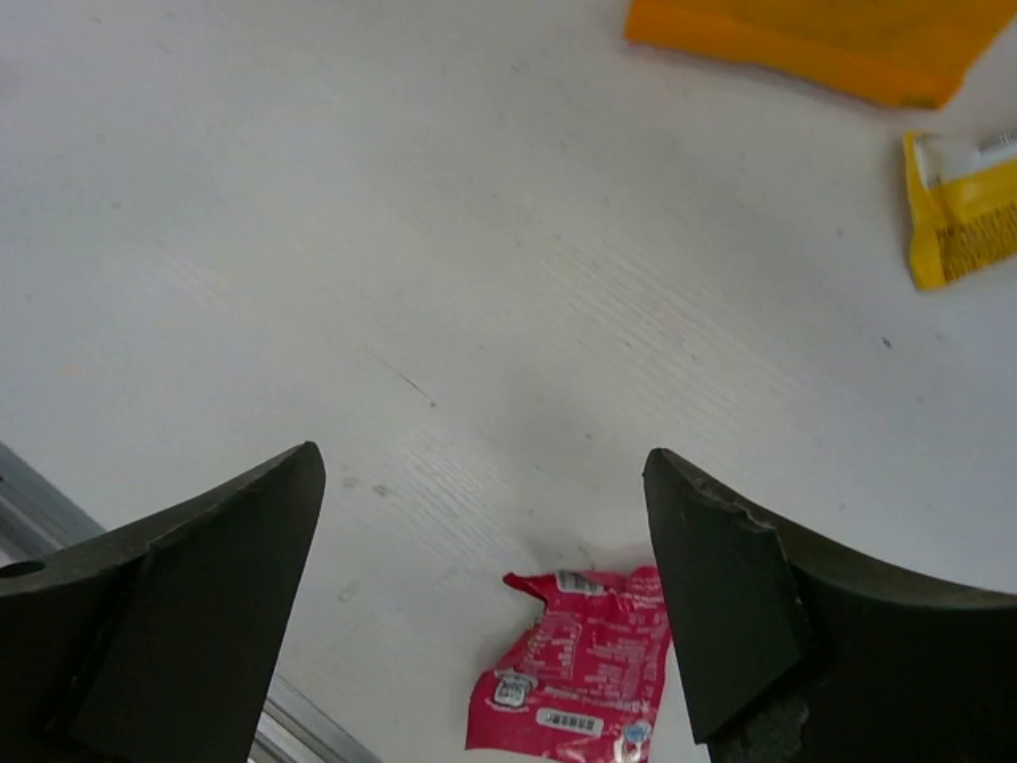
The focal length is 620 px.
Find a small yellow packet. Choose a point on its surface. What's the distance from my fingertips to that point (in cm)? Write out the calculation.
Where the fingertips would meet: pixel (482, 460), depth: about 14.9 cm
Small yellow packet: pixel (960, 223), depth: about 24.7 cm
Forward = object depth - fingertip depth = 24.7 - 14.9 = 9.8 cm
Right of the fingertips: about 18.8 cm
Down from the fingertips: about -8.4 cm
Distance = sqrt(forward^2 + right^2 + down^2) = sqrt(9.8^2 + 18.8^2 + (-8.4)^2) = 22.8 cm
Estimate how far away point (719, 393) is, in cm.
27.5
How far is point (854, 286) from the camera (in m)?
0.27
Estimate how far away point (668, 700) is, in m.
0.28
